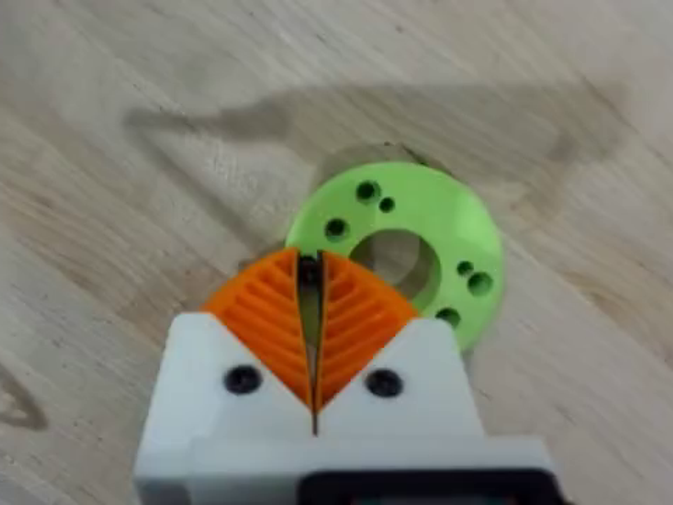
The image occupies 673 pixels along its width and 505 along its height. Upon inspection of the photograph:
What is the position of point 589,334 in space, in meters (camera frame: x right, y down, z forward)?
(0.111, 0.036, 0.235)

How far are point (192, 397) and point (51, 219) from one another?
0.130m

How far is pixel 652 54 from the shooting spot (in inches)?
8.48

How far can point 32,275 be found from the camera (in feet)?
0.716

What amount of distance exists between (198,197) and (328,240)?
6.1 centimetres

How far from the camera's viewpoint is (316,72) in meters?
0.210

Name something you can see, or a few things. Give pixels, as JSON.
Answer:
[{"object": "bright green plastic ring", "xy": [408, 256]}]

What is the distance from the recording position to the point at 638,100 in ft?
0.716

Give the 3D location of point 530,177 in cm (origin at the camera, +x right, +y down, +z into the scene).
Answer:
(8.1, -3.2, 22.2)

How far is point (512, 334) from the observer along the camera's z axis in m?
0.234

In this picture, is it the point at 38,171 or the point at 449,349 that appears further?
the point at 38,171

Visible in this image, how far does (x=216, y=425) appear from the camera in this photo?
12.3 centimetres

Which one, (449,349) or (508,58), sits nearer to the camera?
(449,349)

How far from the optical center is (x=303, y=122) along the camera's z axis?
213 mm

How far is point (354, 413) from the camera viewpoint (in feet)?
0.420

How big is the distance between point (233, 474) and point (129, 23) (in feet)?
0.601

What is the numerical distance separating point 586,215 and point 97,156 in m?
0.210

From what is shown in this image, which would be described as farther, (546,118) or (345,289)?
(546,118)
